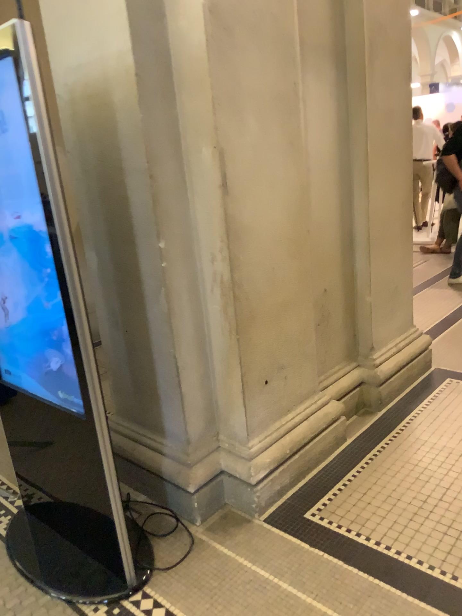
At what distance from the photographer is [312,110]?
2355 mm

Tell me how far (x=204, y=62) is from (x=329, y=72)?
96cm

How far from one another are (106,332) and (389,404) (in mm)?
1609

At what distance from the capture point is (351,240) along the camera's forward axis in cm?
277

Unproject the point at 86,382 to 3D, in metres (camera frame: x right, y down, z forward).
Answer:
(-0.45, 0.24, 1.60)

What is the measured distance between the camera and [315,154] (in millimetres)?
2414

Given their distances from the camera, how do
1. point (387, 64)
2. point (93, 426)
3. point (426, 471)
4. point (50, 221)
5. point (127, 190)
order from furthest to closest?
point (387, 64) > point (426, 471) > point (127, 190) > point (93, 426) > point (50, 221)

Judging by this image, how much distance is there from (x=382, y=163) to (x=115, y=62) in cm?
155

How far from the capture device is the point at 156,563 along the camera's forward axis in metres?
1.90

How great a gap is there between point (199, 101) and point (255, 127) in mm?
264

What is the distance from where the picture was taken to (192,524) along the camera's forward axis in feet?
6.86

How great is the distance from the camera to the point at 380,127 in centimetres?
269

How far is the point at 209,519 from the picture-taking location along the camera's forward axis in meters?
2.11

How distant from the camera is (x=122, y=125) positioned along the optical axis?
184cm

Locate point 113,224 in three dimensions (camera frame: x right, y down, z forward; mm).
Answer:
(-480, -333, 2059)

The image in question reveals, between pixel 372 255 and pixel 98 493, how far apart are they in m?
1.86

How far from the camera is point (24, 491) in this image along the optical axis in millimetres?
2465

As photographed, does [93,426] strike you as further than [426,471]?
No

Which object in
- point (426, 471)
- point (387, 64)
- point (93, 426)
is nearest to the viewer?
point (93, 426)

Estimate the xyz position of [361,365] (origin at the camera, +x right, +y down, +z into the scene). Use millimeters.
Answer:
(722, 333, 2854)

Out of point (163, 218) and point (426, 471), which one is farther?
point (426, 471)

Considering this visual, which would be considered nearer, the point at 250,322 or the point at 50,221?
the point at 50,221

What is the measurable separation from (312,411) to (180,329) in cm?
82
